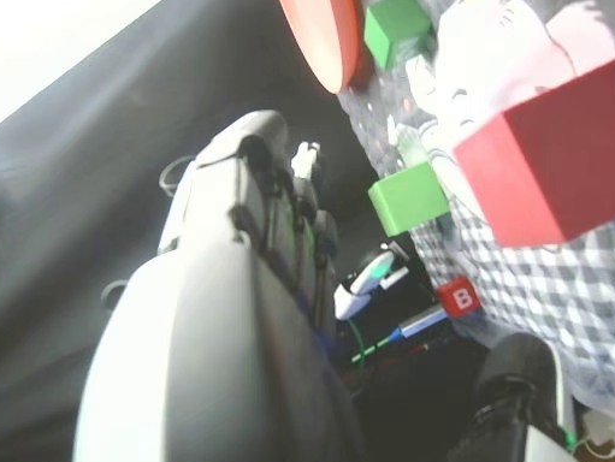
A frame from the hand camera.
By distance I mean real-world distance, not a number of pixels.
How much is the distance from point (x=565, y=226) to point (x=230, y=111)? roughly 38.6 cm
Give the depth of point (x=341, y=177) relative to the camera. roughly 45.4 cm
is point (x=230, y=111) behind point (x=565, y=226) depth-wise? yes
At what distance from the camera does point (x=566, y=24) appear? roughly 11.9 cm
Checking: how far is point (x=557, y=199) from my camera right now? roughly 10.6 cm
